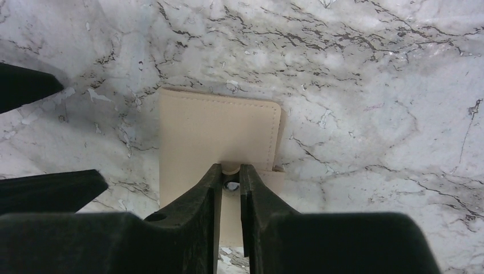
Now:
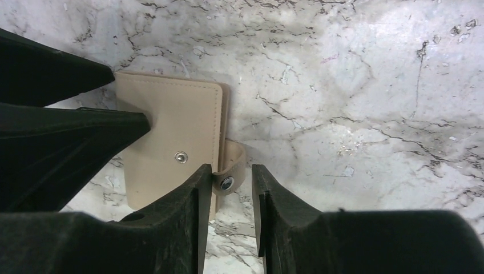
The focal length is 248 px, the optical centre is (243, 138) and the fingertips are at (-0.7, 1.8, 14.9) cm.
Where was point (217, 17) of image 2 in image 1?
[256, 54]
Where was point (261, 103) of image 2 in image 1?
[294, 144]
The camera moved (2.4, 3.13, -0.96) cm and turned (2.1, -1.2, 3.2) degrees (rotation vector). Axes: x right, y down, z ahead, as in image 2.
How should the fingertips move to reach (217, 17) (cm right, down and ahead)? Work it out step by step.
Match in image 1: (256, 54)
Lens distortion: small
Corrected for the turn = (256, 54) rotated by (-2.1, 1.2, -3.2) degrees = (257, 63)
Shift in y = 63 - 17 = 46 px
Pixels from centre = 63 - 138 = -75 px
Depth = (focal length * move down - pixels from centre * move ahead) / shift = (248 * 3.13 - (-75) * (-0.96)) / 46 = (776.24 - 72) / 46 = 704.24 / 46 = 15.3 cm
Right of the camera = (x - centre x) * depth / focal length = (217 - 243) * 15.3 / 248 = -1.6 cm
Down from the camera = (y - centre y) * depth / focal length = (17 - 138) * 15.3 / 248 = -7.5 cm
Offset = (right, down, depth) - fingertips = (-1.6, -7.5, 15.3) - (-0.7, 1.8, 14.9) = (-0.9, -9.3, 0.4) cm
Between the fingers? no
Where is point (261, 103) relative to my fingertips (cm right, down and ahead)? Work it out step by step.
Match in image 1: (294, 144)
Lens distortion: small
Corrected for the turn = (294, 144) rotated by (-2.1, 1.2, -3.2) degrees = (300, 150)
Shift in y = 150 - 103 = 47 px
Pixels from centre = 150 - 138 = 12 px
Depth = (focal length * move down - pixels from centre * move ahead) / shift = (248 * 3.13 - 12 * (-0.96)) / 47 = (776.24 - (-11.52)) / 47 = 787.76 / 47 = 16.8 cm
Right of the camera = (x - centre x) * depth / focal length = (261 - 243) * 16.8 / 248 = 1.2 cm
Down from the camera = (y - centre y) * depth / focal length = (103 - 138) * 16.8 / 248 = -2.4 cm
Offset = (right, down, depth) - fingertips = (1.2, -2.4, 16.8) - (-0.7, 1.8, 14.9) = (1.9, -4.2, 1.9) cm
Between the fingers? no
